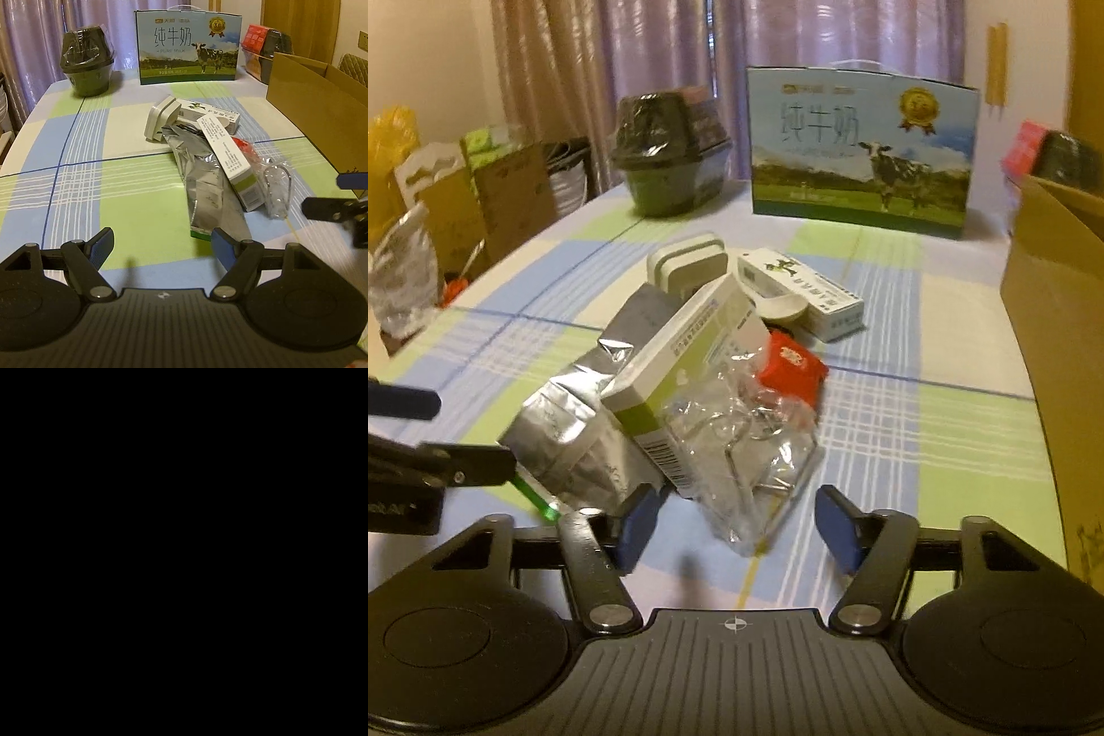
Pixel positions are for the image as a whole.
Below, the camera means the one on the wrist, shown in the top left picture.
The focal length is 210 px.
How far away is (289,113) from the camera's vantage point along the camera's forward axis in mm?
404

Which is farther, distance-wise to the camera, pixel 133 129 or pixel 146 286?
pixel 133 129

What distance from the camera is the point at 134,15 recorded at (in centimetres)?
35.6

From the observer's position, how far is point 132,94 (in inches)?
17.89

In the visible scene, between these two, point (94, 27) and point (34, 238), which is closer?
point (34, 238)

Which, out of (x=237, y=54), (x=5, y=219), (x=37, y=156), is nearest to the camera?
(x=5, y=219)

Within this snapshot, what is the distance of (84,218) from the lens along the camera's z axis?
22.4 centimetres

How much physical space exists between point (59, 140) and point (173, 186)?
232 mm

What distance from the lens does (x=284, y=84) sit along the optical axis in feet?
1.273

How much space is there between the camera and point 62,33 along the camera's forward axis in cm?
90.4

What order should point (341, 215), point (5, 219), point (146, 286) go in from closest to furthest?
point (341, 215), point (146, 286), point (5, 219)

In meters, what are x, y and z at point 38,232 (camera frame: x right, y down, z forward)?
(-0.172, 0.059, 0.203)

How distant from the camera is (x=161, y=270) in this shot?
0.190 metres

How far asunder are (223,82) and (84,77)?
36.6 centimetres

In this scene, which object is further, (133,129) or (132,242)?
(133,129)

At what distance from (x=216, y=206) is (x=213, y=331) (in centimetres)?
14.6

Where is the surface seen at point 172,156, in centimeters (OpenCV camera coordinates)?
(-1.7, -4.0, 30.7)

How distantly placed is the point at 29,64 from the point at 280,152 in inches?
60.57

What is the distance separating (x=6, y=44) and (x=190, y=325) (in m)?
1.636

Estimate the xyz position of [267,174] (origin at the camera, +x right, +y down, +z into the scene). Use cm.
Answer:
(9.0, -1.0, 21.5)

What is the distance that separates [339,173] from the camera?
0.987 ft

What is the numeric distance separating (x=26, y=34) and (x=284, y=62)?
1.479 meters

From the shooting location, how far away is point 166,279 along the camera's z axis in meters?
0.183
